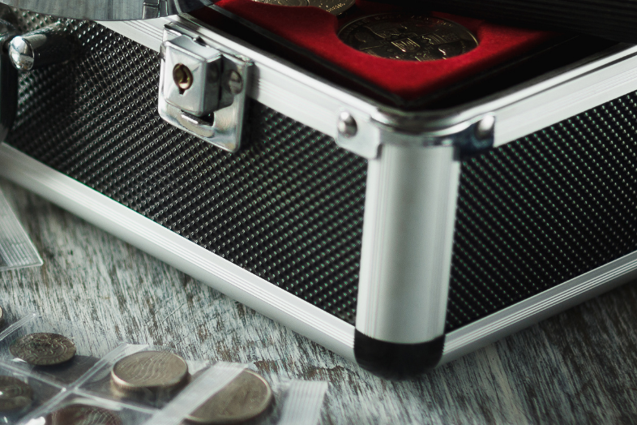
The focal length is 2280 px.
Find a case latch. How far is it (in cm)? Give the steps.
Location: (203, 88)
Endpoints: (169, 25), (236, 150)
Apparent span = √((236 - 169)² + (150 - 25)²) = 142 px
Physical span ≈ 3.4 cm
Distance = focal length · physical span / apparent span = 2280 · 3.4 / 142 = 54.6 cm
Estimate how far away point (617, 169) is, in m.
0.552
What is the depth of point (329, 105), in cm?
53.0
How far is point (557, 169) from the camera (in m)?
0.541
